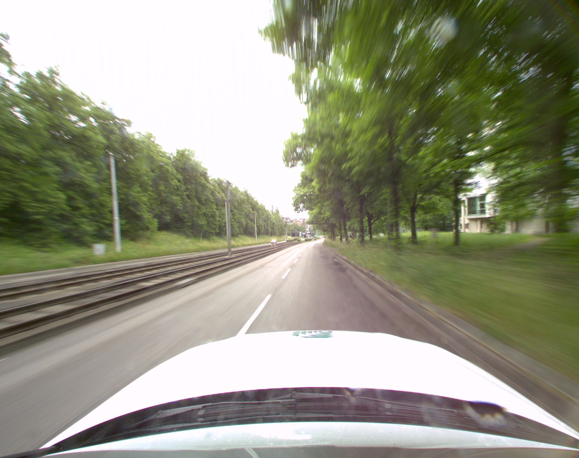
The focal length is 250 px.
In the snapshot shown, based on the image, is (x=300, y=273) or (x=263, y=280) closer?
(x=263, y=280)

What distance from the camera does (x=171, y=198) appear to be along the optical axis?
41704mm

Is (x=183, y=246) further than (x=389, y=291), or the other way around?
(x=183, y=246)

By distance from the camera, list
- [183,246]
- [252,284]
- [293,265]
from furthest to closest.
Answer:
[183,246]
[293,265]
[252,284]

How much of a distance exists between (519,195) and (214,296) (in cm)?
1977

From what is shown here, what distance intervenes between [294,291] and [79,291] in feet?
23.2

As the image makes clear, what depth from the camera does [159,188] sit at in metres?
40.0

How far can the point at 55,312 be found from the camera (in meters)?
6.25

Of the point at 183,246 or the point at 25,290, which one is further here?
the point at 183,246

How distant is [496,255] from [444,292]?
1925 mm

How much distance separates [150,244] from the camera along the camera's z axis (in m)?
33.1

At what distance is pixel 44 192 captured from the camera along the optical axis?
21.1 m

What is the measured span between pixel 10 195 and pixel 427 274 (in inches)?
1056

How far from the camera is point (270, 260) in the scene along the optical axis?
17.8 metres

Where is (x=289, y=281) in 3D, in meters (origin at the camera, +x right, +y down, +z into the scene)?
(0.02, 1.86, 8.72)

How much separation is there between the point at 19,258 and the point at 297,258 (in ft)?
62.7

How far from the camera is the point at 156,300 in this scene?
6.80 m

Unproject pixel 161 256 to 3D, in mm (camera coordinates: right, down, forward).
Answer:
(-15378, 3268, 31110)

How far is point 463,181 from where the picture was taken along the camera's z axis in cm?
1644

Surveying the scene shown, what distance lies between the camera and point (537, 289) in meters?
3.22

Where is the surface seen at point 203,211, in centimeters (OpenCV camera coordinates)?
(-1598, -314, 4794)

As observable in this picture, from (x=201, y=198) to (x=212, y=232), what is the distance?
23.1 ft

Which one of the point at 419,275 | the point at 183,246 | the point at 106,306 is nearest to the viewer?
the point at 419,275
